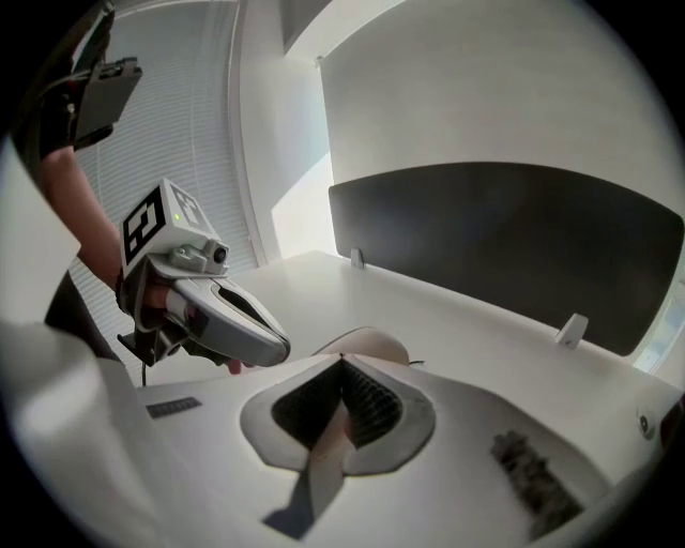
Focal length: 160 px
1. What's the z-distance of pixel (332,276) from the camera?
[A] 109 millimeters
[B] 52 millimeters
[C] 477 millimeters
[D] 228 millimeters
C
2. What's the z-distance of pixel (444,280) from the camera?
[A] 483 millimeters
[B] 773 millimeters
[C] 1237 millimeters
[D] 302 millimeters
D
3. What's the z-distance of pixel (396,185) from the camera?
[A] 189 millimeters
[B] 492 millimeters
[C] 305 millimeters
C
